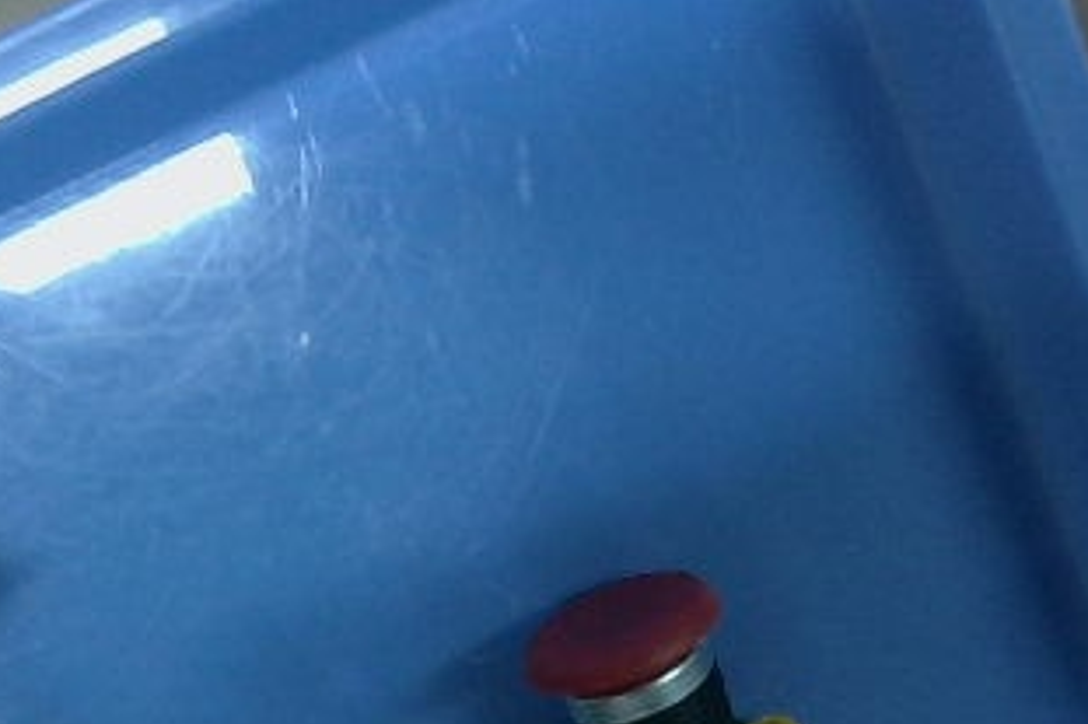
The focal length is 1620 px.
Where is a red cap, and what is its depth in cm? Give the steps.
Position in the image: (610, 641)
Opposite edges: (530, 680), (711, 590)
Size in pixels = √((711 − 530)² + (680 − 590)²) = 202 px
True size ≈ 3.7 cm
Distance from the camera = focal length × true size / size in pixels = 1620 × 3.7 / 202 = 29.7 cm
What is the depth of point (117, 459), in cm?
30.6
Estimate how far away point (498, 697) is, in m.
0.323
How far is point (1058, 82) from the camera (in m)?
0.274
